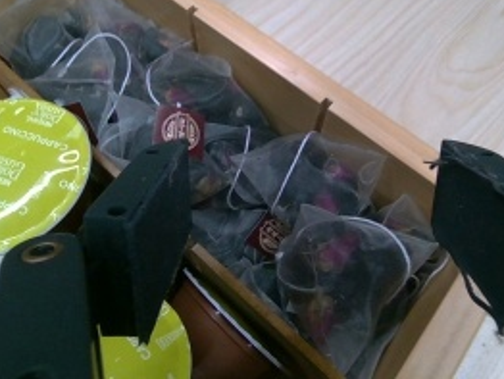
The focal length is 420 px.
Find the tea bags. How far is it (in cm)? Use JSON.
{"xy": [331, 254], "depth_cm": 14.0}
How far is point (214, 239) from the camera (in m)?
0.171
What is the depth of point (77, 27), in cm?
18.8
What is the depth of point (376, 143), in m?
0.149
